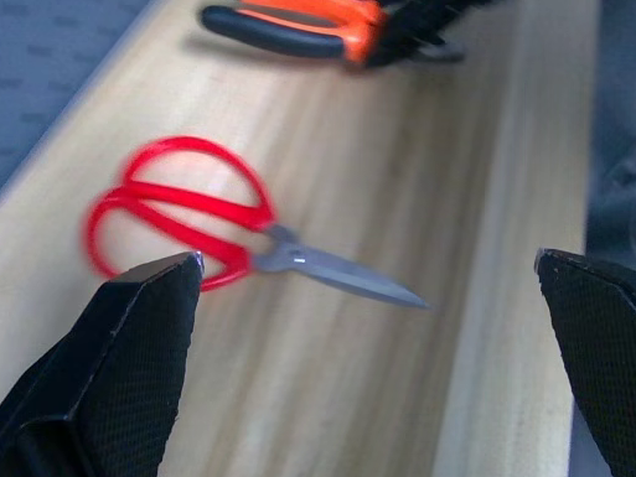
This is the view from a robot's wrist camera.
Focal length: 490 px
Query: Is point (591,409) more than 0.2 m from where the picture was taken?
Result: No
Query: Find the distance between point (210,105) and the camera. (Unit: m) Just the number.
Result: 0.289
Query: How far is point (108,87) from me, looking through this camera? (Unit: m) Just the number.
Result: 0.293
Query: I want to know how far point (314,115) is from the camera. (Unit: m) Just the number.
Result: 0.290
